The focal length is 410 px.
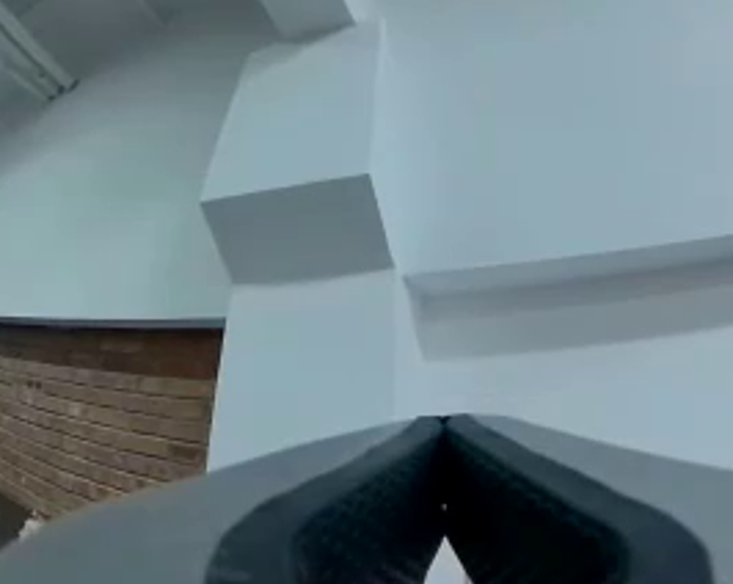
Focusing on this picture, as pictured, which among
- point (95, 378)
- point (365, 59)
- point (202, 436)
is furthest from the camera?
point (95, 378)

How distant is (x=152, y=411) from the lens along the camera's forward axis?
4.047 feet

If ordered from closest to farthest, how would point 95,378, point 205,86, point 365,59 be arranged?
point 365,59, point 95,378, point 205,86

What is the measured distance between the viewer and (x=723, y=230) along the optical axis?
2.089 ft

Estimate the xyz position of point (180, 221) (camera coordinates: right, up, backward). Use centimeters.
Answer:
(-57.8, 20.2, -124.7)

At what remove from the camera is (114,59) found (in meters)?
2.00

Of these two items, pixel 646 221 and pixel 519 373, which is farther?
pixel 519 373

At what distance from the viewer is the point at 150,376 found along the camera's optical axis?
128.1 cm

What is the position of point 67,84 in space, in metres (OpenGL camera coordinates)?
(-1.853, 1.154, -2.087)

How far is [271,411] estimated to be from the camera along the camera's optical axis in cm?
85.8

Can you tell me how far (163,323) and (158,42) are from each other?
64.31 inches

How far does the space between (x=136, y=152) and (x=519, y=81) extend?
1428 millimetres

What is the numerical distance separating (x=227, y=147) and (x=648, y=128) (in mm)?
1000

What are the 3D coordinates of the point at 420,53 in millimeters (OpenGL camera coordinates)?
(146, 705, -1093)

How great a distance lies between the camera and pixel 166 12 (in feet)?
6.32

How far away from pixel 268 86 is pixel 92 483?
133.3 cm

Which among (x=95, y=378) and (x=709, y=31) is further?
(x=95, y=378)

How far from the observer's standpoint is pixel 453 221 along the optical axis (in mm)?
868

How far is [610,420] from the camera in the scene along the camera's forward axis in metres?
0.76

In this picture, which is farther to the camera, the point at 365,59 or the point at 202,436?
the point at 202,436

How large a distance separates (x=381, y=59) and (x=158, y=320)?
36.52 inches

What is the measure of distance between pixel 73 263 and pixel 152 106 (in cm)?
72.6

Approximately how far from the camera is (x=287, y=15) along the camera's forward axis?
96.9cm
